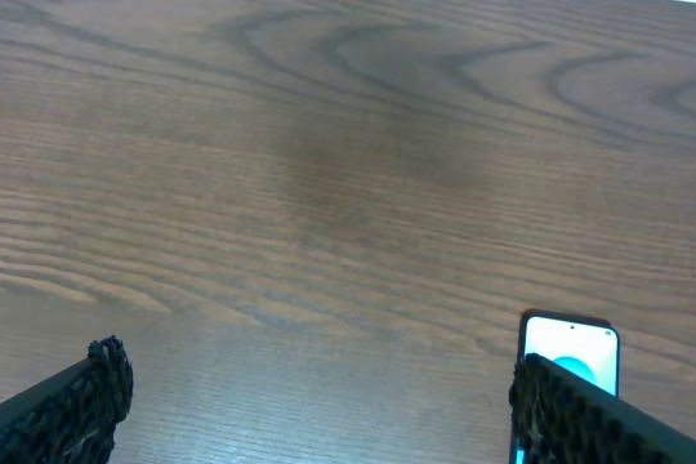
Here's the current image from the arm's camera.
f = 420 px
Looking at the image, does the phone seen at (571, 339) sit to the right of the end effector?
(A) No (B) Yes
B
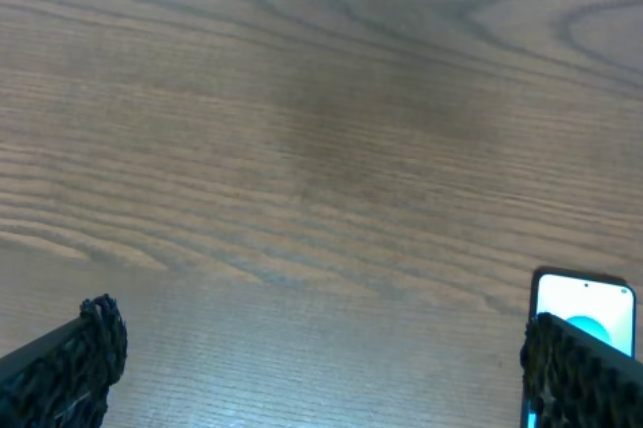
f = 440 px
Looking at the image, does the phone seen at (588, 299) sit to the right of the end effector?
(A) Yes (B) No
A
